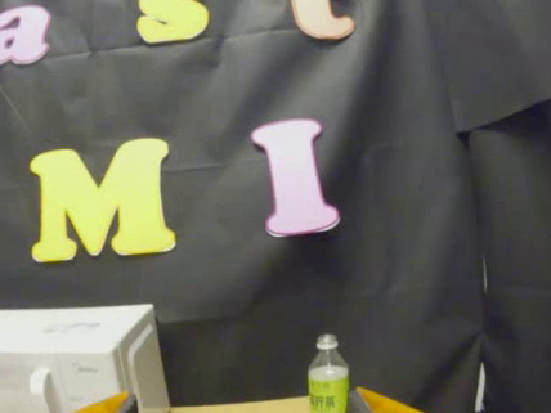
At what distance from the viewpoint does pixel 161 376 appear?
0.716m

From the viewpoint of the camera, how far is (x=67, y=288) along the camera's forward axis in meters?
0.877

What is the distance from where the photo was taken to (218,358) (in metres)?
0.873

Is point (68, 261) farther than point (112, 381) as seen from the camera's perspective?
Yes

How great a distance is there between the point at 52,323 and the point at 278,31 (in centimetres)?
94.7

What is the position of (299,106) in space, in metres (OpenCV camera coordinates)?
(0.062, -0.279, 0.983)

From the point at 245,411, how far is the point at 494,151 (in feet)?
2.706

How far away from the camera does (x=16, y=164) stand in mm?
897

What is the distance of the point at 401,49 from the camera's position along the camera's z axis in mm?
1013

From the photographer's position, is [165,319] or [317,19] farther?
[317,19]

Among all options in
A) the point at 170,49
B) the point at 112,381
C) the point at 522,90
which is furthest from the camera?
the point at 170,49

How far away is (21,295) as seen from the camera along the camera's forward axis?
84.7 cm

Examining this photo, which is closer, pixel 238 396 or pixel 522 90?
pixel 522 90

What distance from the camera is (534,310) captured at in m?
0.709

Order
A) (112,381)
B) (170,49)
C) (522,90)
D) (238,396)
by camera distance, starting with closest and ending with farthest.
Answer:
(112,381)
(522,90)
(238,396)
(170,49)

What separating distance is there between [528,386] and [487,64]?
2.633ft

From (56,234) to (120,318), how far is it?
1.278ft

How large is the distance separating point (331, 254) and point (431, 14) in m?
0.804

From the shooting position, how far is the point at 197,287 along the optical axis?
898mm

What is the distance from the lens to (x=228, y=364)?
34.38 inches

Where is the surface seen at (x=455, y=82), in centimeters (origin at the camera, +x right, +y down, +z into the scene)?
(46.1, -35.9, 93.5)

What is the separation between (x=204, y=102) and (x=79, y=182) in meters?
0.381

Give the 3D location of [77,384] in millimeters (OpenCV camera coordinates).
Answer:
(-255, 264, 447)
